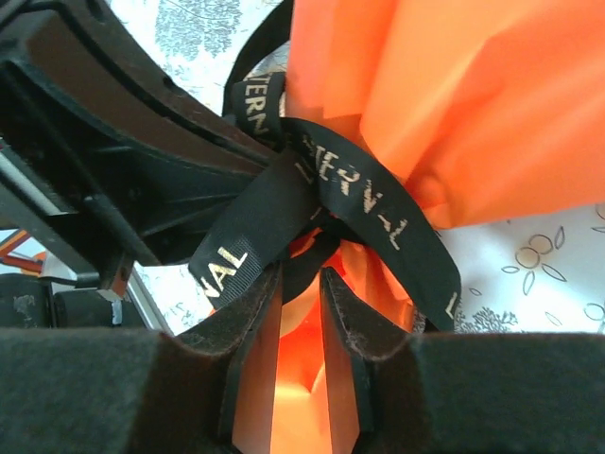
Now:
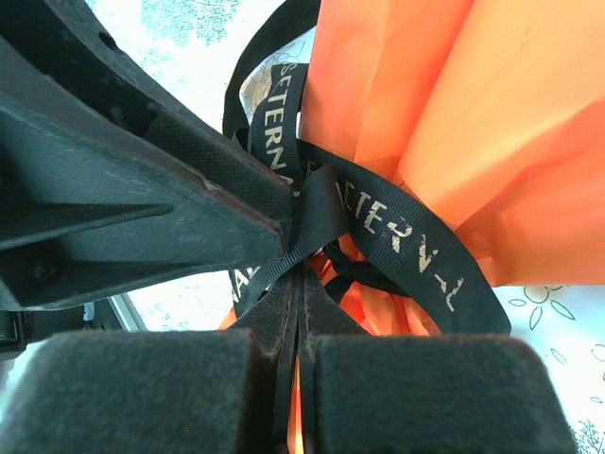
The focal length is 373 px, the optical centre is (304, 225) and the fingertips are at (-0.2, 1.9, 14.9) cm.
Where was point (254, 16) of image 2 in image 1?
[254, 24]
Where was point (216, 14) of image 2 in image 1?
[221, 27]
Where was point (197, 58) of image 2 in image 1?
[205, 69]
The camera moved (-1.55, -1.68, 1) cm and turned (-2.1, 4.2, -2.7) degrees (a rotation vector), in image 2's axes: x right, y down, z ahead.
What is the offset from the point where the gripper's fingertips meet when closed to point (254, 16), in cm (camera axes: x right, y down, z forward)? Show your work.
In image 1: (254, 24)
Lens distortion: small
Without the rotation = (254, 24) rotated by (2.1, -4.2, 2.7) degrees = (235, 1)
Shift in x = 235 - 254 = -19 px
Pixels from centre = 235 - 304 = -69 px
Depth = (focal length × move right - pixels from centre × move ahead) / shift = (373 × (-1.55) - (-69) × 1) / (-19) = (-578.15 - (-69)) / (-19) = -509.15 / (-19) = 26.8 cm
Right of the camera ≈ -3.6 cm
Down from the camera ≈ -15.2 cm
From the fingertips = (right, down, depth) - fingertips = (-3.6, -15.2, 26.8) - (-0.2, 1.9, 14.9) = (-3.4, -17.1, 11.9) cm
Is that point where the fingertips would close? no
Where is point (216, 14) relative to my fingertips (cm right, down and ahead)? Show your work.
In image 1: (221, 27)
Lens distortion: small
Without the rotation = (221, 27) rotated by (2.1, -4.2, 2.7) degrees = (200, 1)
Shift in x = 200 - 216 = -16 px
Pixels from centre = 200 - 304 = -104 px
Depth = (focal length × move right - pixels from centre × move ahead) / shift = (373 × (-1.55) - (-104) × 1) / (-16) = (-578.15 - (-104)) / (-16) = -474.15 / (-16) = 29.6 cm
Right of the camera ≈ -7.1 cm
Down from the camera ≈ -16.9 cm
From the fingertips = (right, down, depth) - fingertips = (-7.1, -16.9, 29.6) - (-0.2, 1.9, 14.9) = (-6.9, -18.8, 14.7) cm
Is that point where the fingertips would close? no
